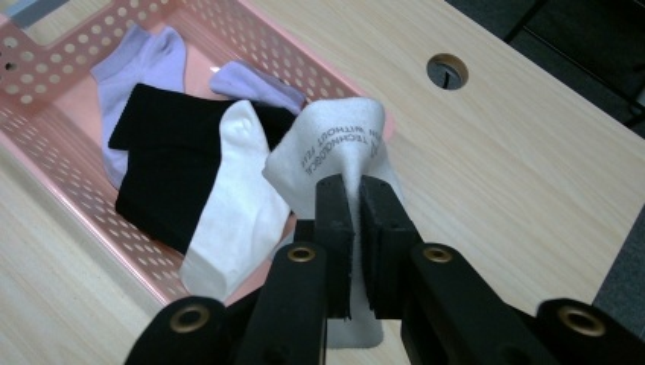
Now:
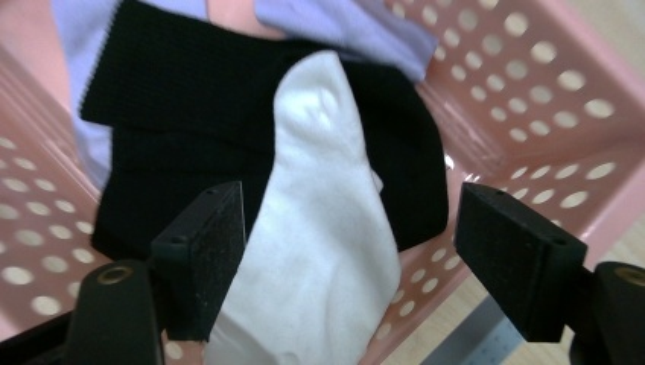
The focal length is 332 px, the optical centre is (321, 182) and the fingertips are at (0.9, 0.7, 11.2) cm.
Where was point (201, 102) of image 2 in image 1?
[180, 131]
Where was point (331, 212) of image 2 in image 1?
[253, 184]
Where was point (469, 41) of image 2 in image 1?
[316, 93]
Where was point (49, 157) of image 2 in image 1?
[86, 171]
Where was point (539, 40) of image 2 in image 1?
[336, 87]
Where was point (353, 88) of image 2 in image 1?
[259, 116]
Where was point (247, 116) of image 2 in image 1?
[205, 135]
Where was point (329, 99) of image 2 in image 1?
[247, 122]
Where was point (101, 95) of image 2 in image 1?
[122, 133]
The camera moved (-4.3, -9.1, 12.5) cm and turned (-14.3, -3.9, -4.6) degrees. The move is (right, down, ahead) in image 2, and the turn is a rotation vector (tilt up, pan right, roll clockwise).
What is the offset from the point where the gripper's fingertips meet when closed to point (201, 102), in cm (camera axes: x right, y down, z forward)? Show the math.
Same point in image 1: (180, 131)
Lens distortion: small
With the camera's turn undone = (180, 131) rotated by (14.3, 3.9, 4.6) degrees = (205, 32)
Shift in y = 32 − 102 = -70 px
Pixels from centre = 32 − 182 = -150 px
Depth = (focal length × move down − pixels from centre × move ahead) / shift = (332 × (-9.1) − (-150) × 12.5) / (-70) = (-3021.2 − (-1875)) / (-70) = -1146.2 / (-70) = 16.4 cm
Right of the camera = (x − centre x) × depth / focal length = (201 − 321) × 16.4 / 332 = -5.9 cm
Down from the camera = (y − centre y) × depth / focal length = (102 − 182) × 16.4 / 332 = -4.0 cm
From the fingertips = (right, down, depth) − fingertips = (-5.9, -4.0, 16.4) − (0.9, 0.7, 11.2) = (-6.8, -4.7, 5.2) cm
Between the fingers? no
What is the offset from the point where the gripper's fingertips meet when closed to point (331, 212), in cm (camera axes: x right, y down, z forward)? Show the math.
Same point in image 1: (253, 184)
Lens distortion: small
With the camera's turn undone = (253, 184) rotated by (14.3, 3.9, 4.6) degrees = (278, 95)
Shift in y = 95 − 212 = -117 px
Pixels from centre = 95 − 182 = -87 px
Depth = (focal length × move down − pixels from centre × move ahead) / shift = (332 × (-9.1) − (-87) × 12.5) / (-117) = (-3021.2 − (-1087.5)) / (-117) = -1933.7 / (-117) = 16.5 cm
Right of the camera = (x − centre x) × depth / focal length = (331 − 321) × 16.5 / 332 = 0.5 cm
Down from the camera = (y − centre y) × depth / focal length = (212 − 182) × 16.5 / 332 = 1.5 cm
From the fingertips = (right, down, depth) − fingertips = (0.5, 1.5, 16.5) − (0.9, 0.7, 11.2) = (-0.4, 0.8, 5.3) cm
Between the fingers? no
